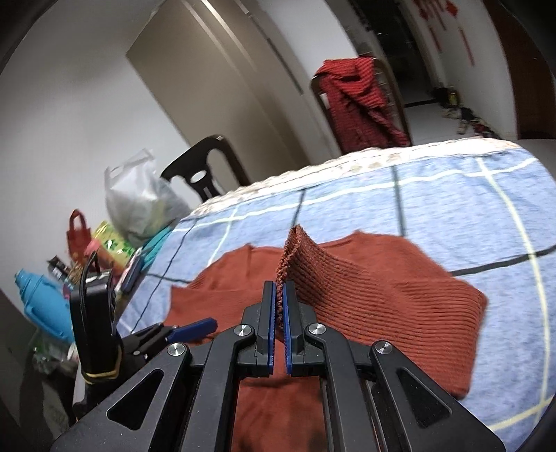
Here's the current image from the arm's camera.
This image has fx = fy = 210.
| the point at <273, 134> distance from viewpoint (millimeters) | 913 |
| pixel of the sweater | <382, 296> |
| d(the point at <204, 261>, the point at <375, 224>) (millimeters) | 306 |
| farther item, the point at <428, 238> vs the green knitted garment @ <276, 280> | No green knitted garment in this image. |
